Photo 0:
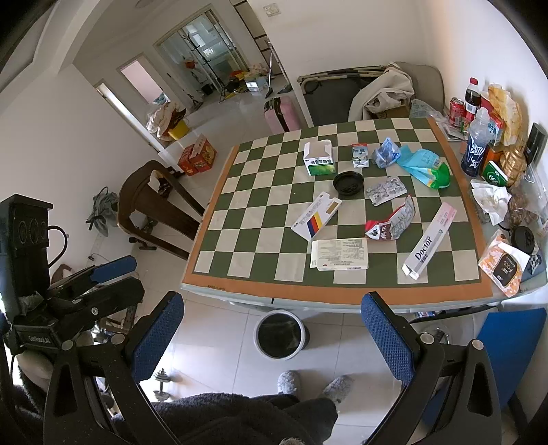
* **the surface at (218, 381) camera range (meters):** 1.091
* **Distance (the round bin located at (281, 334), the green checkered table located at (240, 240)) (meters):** 0.691
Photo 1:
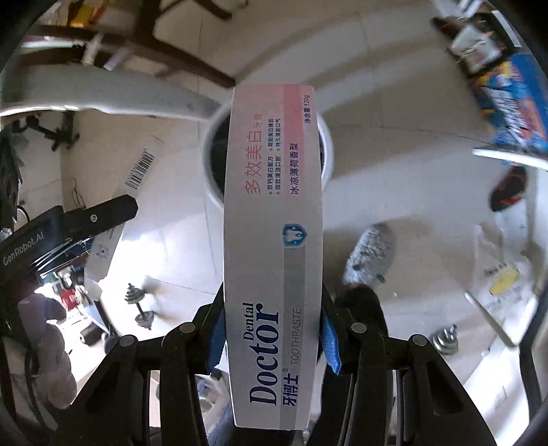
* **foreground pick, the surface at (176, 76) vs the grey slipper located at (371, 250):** grey slipper located at (371, 250)
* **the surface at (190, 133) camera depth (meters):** 0.654
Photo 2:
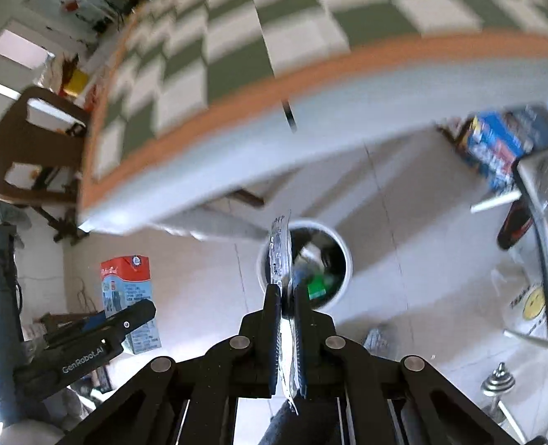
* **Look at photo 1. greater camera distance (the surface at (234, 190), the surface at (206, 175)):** surface at (206, 175)
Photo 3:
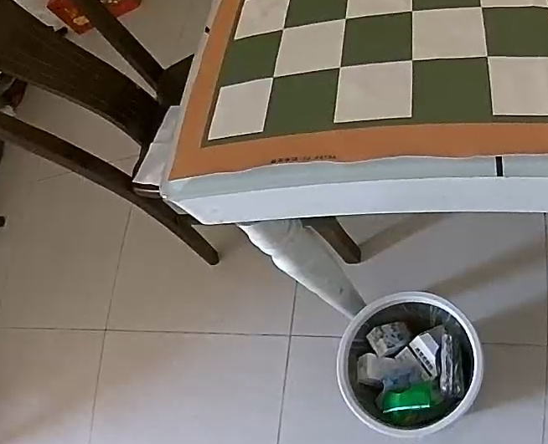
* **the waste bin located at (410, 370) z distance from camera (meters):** 0.846
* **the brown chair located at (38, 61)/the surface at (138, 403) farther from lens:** surface at (138, 403)
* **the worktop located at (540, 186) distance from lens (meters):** 0.410
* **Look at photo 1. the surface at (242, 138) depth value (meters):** 0.095
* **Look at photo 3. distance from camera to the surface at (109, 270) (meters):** 1.502
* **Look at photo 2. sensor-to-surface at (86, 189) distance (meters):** 0.295
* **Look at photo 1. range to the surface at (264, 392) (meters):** 0.091
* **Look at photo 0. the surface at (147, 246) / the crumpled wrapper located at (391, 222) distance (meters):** 2.264
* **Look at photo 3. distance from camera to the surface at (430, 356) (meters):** 0.832
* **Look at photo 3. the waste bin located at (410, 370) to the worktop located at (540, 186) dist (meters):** 0.527
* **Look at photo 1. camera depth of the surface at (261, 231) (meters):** 0.093
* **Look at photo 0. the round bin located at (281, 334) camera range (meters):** 1.053
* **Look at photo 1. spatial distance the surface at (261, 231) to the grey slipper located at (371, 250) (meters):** 0.493
